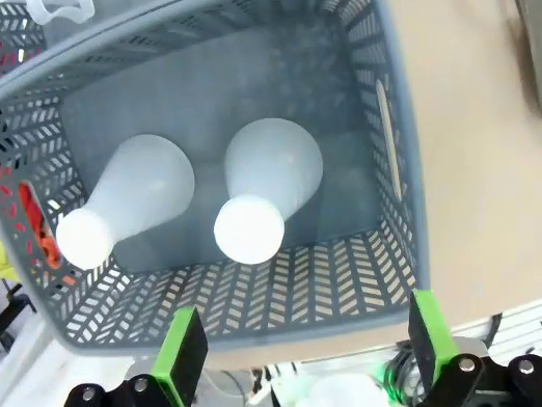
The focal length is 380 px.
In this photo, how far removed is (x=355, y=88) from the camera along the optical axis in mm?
301

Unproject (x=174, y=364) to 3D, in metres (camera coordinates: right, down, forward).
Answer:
(-0.033, 0.055, 0.118)

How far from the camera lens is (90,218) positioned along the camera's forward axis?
0.718 feet

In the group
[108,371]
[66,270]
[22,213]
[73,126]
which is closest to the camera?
[22,213]

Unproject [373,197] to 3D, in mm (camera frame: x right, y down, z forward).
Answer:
(93, -5, 336)

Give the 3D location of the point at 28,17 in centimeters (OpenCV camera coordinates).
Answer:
(-23.1, -17.8, 27.5)

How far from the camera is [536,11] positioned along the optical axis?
0.823 ft

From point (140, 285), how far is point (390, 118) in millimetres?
291

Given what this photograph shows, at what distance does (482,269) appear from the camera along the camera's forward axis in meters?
0.36

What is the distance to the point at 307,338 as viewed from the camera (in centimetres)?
24.7

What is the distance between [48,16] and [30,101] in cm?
8.1

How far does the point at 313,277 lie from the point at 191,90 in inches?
7.48

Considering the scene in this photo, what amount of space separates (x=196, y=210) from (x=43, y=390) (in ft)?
4.21

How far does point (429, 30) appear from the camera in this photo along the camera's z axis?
0.28 meters

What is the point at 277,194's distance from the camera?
241 millimetres

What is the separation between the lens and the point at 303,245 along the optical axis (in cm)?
35.9

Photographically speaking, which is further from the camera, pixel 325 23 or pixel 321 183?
pixel 321 183

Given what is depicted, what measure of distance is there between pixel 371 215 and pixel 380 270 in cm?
7.0

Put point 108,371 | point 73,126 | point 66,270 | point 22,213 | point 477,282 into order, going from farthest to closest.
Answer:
point 108,371 → point 477,282 → point 73,126 → point 66,270 → point 22,213

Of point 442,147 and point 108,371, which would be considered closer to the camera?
point 442,147

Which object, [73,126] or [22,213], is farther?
[73,126]

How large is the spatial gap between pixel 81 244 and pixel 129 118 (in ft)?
0.50

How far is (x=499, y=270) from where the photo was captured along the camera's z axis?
0.36m
